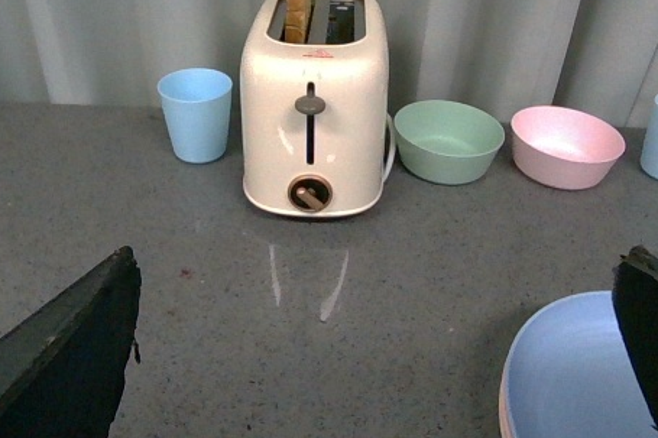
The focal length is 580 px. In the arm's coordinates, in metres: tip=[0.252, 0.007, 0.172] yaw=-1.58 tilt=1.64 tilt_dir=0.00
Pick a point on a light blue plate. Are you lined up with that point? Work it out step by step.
Light blue plate: at (553, 409)
Spot straight below the gripper: below the image
Offset right in the image ≈ 0.150 m
Offset up in the image ≈ 0.182 m
Image right, in the arm's axes = (cos(yaw), sin(yaw)) = (cos(-1.58), sin(-1.58)) = (-0.009, -1.000)
Image up, in the arm's axes = (-sin(yaw), cos(yaw)) = (1.000, -0.009)
Move = offset right * image right + offset up * image up = 0.150 * (-0.009, -1.000) + 0.182 * (1.000, -0.009) = (0.181, -0.152) m
Goal = tip + move = (0.252, 0.007) + (0.181, -0.152) = (0.433, -0.145) m
Length of the move = sqrt(0.181^2 + (-0.152)^2) = 0.236 m
Lined up (within 0.02 m)? 0.236 >= 0.02, so no
